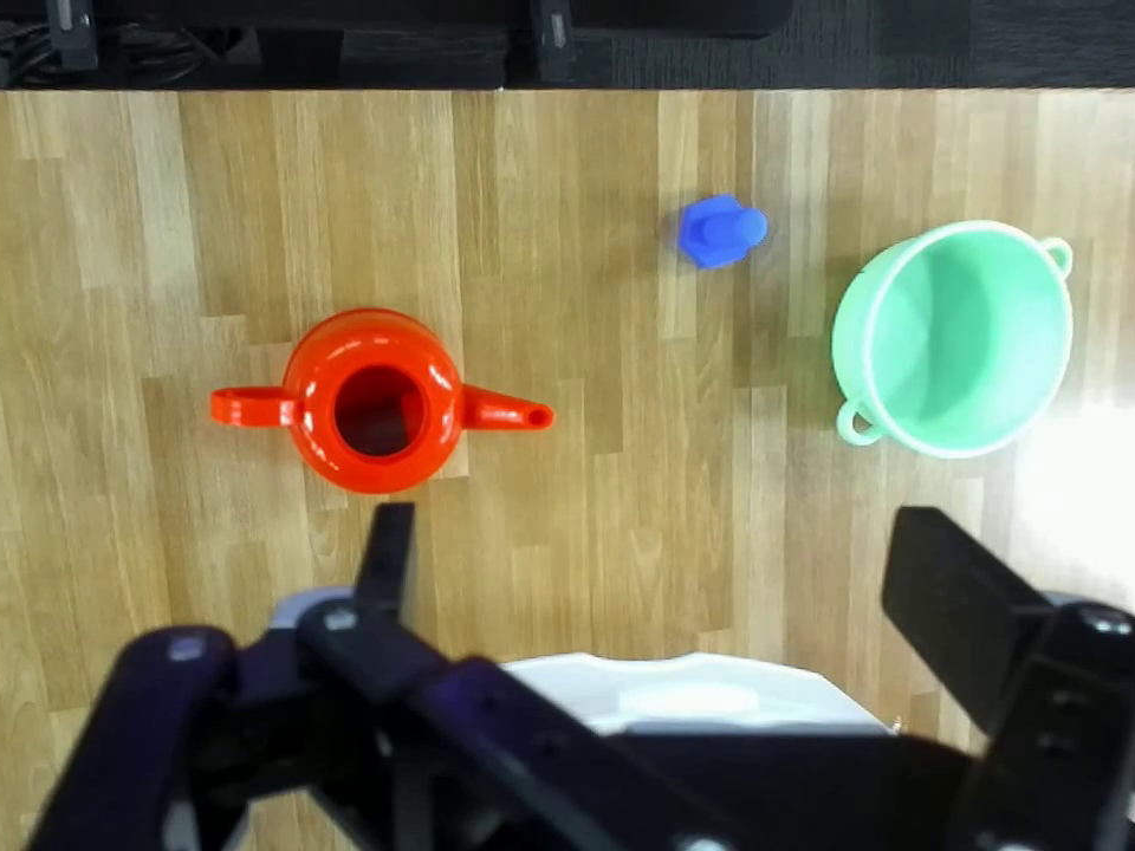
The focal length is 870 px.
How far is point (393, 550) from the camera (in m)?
0.136
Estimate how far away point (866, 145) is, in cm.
59.7
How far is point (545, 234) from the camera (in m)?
0.568
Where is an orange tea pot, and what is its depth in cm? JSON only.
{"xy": [326, 443], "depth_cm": 48.4}
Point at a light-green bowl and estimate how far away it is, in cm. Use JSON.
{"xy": [974, 344], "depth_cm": 62.2}
